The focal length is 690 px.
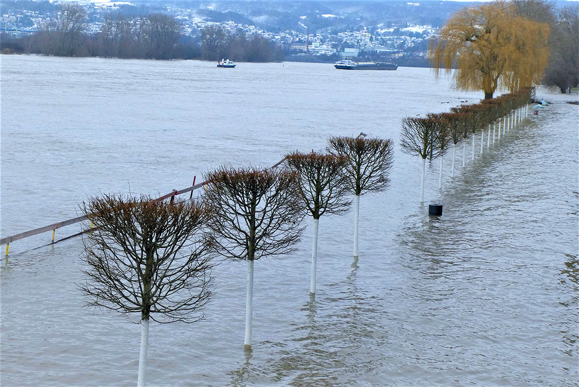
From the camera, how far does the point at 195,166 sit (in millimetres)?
38781

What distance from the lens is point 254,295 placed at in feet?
60.1

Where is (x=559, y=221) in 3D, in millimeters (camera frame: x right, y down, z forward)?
(10440, 1064, 26672)

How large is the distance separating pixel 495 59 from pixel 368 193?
1372 inches

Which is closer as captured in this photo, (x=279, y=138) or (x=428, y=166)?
(x=428, y=166)

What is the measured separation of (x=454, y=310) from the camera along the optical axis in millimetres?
17094

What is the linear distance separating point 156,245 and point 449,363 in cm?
673

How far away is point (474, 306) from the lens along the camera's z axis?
17.5m

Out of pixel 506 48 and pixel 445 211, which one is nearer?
pixel 445 211

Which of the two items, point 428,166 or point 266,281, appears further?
point 428,166

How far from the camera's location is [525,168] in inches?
1534

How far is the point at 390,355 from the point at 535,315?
15.3 feet

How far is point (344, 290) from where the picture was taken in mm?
18609

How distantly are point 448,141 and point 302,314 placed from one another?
60.2 feet

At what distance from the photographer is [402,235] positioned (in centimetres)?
2455

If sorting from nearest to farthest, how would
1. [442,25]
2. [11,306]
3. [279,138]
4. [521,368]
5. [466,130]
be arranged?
[521,368] < [11,306] < [466,130] < [279,138] < [442,25]

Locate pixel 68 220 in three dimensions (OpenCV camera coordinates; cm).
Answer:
(-780, 94, 2433)

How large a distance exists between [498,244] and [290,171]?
8.56m

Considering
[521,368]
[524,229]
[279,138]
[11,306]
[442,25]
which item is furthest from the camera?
[442,25]

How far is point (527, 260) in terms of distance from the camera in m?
21.5

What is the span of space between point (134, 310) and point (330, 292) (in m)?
7.59

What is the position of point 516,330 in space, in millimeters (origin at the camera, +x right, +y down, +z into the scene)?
(5281, 3183, 16078)

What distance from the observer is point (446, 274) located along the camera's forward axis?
65.3ft
